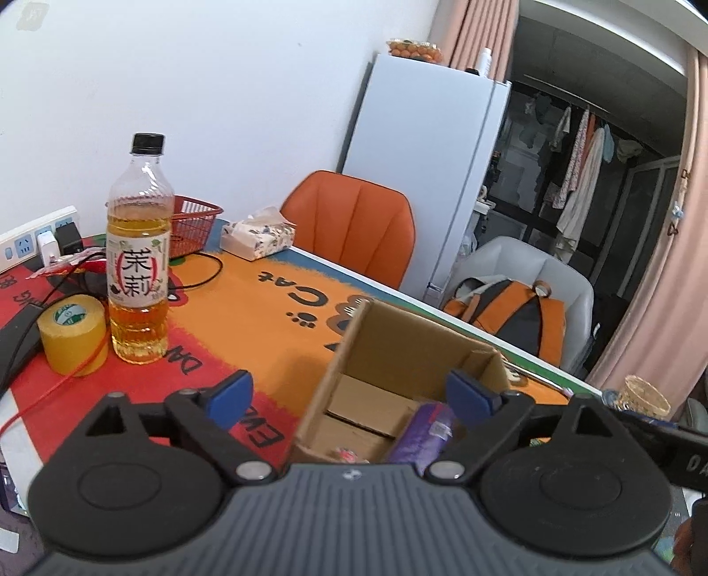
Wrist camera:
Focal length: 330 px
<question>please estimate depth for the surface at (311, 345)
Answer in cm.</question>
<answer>approx. 41.8 cm</answer>
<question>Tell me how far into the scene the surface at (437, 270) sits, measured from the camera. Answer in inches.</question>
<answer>approx. 47.8 in</answer>
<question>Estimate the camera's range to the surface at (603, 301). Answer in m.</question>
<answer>approx. 1.502 m</answer>
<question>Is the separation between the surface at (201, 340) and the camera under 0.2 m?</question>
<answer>no</answer>
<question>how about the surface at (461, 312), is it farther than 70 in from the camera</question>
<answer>no</answer>
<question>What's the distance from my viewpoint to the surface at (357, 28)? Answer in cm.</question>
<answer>approx. 90.3 cm</answer>
